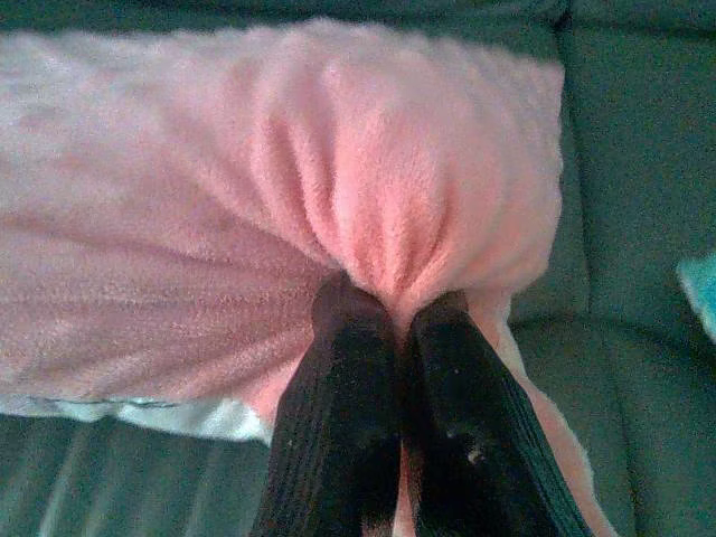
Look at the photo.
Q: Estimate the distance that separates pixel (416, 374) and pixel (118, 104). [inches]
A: roughly 4.0 inches
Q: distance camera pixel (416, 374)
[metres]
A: roughly 0.071 metres
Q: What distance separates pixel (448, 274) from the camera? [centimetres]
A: roughly 8.2 centimetres
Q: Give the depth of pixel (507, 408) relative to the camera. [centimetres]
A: roughly 6.2 centimetres
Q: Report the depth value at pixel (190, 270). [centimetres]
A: roughly 10.2 centimetres
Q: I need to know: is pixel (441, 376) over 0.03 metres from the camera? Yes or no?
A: yes
